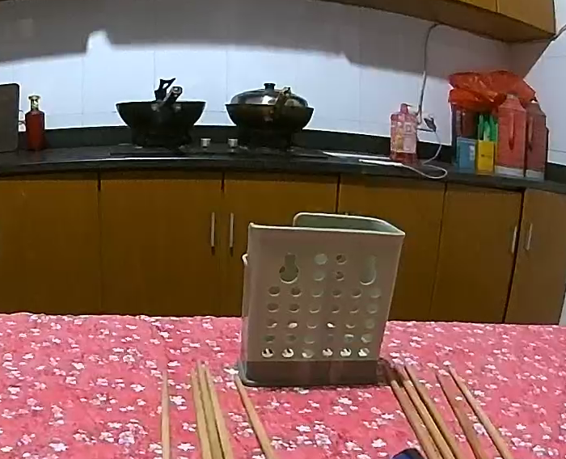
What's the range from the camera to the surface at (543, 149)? 81.2 inches
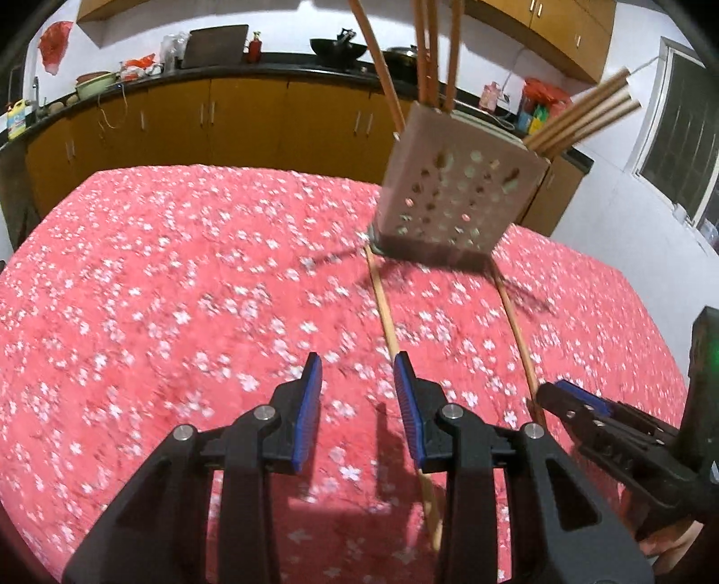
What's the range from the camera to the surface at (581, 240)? 55.5 inches
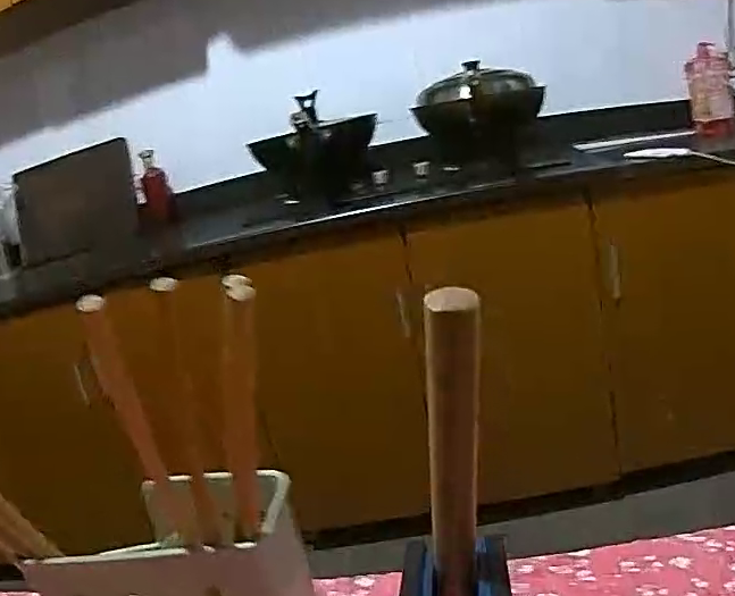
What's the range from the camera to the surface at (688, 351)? 54.7 inches
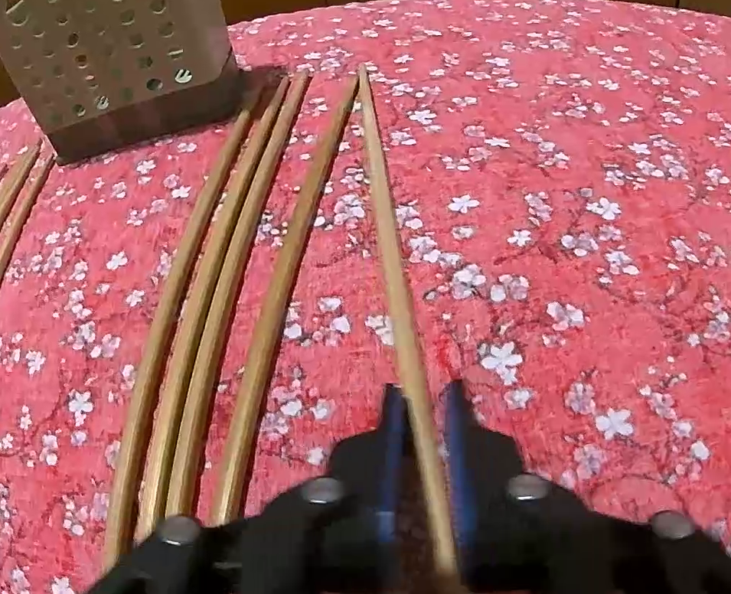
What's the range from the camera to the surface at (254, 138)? 8.4 inches
